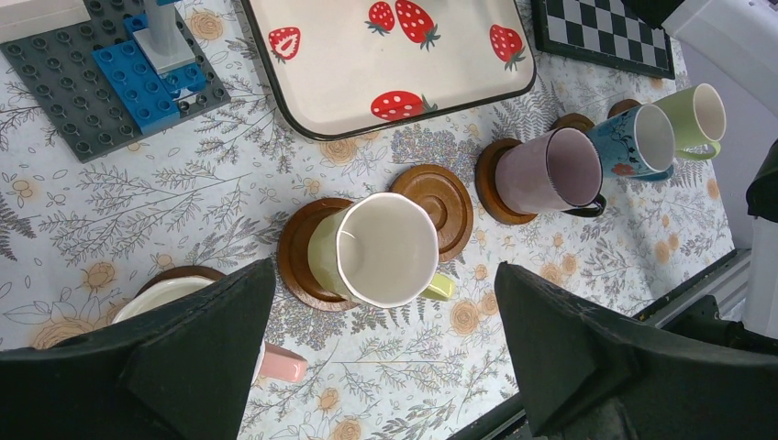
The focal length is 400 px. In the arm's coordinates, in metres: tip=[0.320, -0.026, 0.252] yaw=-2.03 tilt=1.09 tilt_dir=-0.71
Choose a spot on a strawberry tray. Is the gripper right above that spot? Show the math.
Strawberry tray: at (376, 64)
Spot straight below the gripper: (274, 282)
Gap right in the picture: about 0.093 m
Gap up in the picture: about 0.238 m
Picture right, in the arm's axes = (cos(yaw), sin(yaw)) = (cos(-2.03), sin(-2.03)) = (-0.443, -0.896)
Picture up, in the arm's axes = (-sin(yaw), cos(yaw)) = (0.896, -0.443)
Move = gap right * picture right + gap up * picture up = 0.093 * (-0.443, -0.896) + 0.238 * (0.896, -0.443) = (0.172, -0.189) m
Target = tip + move = (0.320, -0.026) + (0.172, -0.189) = (0.492, -0.215) m
Length of the move = sqrt(0.172^2 + (-0.189)^2) = 0.256 m
Lined up (within 0.02 m)? 0.256 >= 0.02, so no
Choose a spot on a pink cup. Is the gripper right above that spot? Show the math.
Pink cup: at (530, 169)
Spot straight below the gripper: (274, 282)
Gap right in the picture: about 0.247 m
Gap up in the picture: about 0.122 m
Picture right, in the arm's axes = (cos(yaw), sin(yaw)) = (cos(-2.03), sin(-2.03)) = (-0.443, -0.896)
Picture up, in the arm's axes = (-sin(yaw), cos(yaw)) = (0.896, -0.443)
Move = gap right * picture right + gap up * picture up = 0.247 * (-0.443, -0.896) + 0.122 * (0.896, -0.443) = (0.000, -0.275) m
Target = tip + move = (0.320, -0.026) + (0.000, -0.275) = (0.320, -0.301) m
Length of the move = sqrt(0.000^2 + (-0.275)^2) = 0.275 m
Lined up (within 0.02 m)? 0.275 >= 0.02, so no
